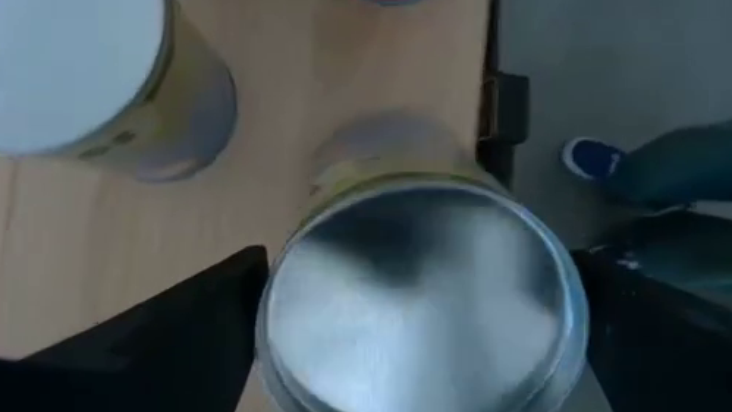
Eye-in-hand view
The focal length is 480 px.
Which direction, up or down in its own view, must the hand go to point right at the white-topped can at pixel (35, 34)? up
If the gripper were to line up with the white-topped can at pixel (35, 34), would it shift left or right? left
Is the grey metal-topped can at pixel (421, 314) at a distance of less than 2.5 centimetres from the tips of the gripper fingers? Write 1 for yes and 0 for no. 1
